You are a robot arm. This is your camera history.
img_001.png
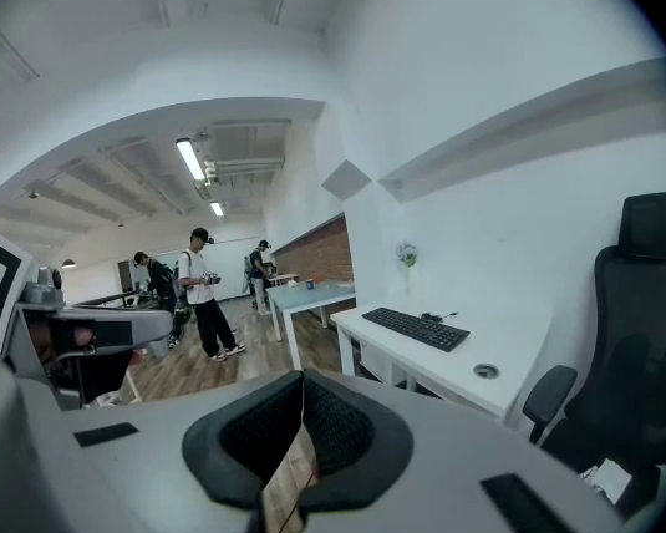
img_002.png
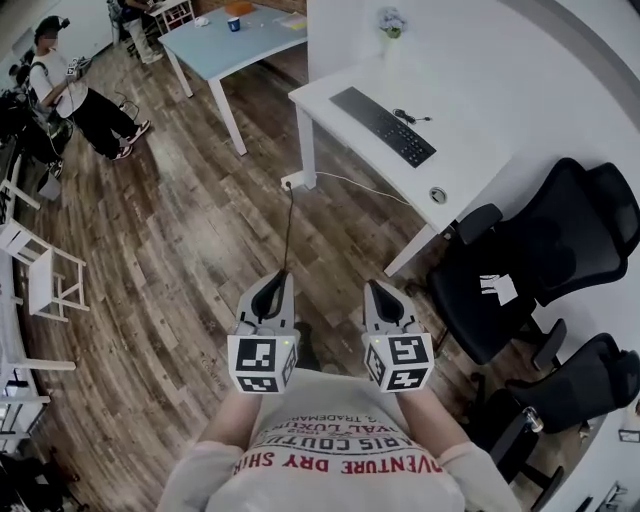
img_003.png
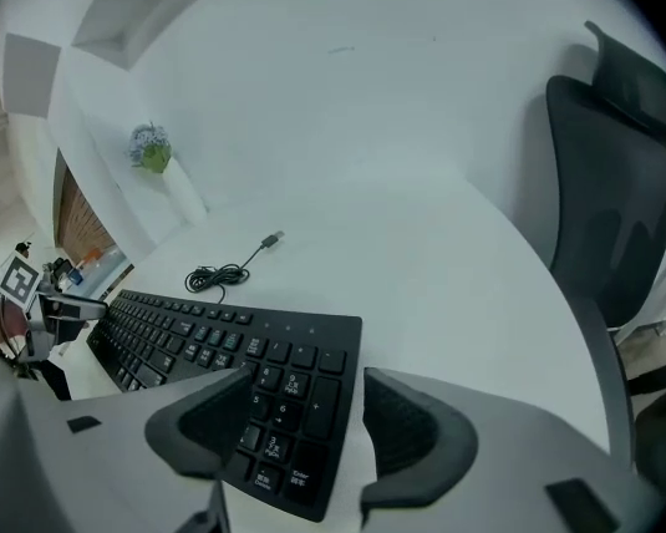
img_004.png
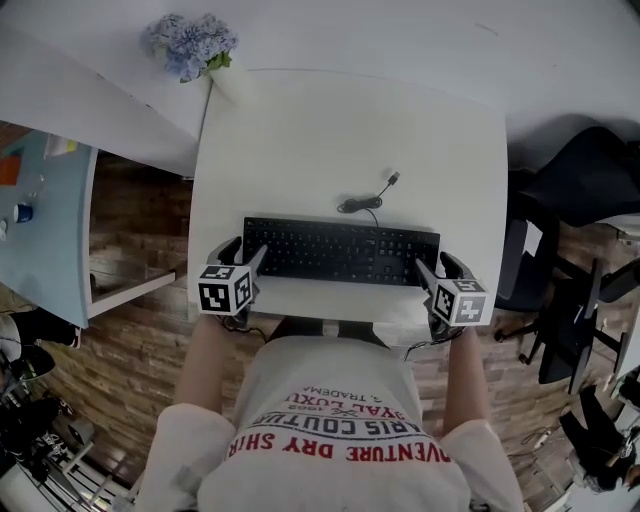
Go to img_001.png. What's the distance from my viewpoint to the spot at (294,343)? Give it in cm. Estimated at 137 cm.
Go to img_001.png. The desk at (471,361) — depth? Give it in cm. It's roughly 42 cm from the lens.
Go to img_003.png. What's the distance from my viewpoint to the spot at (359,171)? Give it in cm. The depth is 40 cm.
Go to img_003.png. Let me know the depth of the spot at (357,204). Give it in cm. The depth is 31 cm.
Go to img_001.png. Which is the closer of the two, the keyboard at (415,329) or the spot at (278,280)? That's the keyboard at (415,329).
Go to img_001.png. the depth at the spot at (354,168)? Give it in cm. Depth: 108 cm.
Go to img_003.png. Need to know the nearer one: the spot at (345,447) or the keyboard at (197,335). The spot at (345,447) is nearer the lens.
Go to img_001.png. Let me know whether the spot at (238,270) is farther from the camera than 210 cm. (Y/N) Y.
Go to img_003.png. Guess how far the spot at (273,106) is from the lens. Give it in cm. Somewhere near 33 cm.
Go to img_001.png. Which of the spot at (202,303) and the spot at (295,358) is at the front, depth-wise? Pretty sure it's the spot at (295,358).
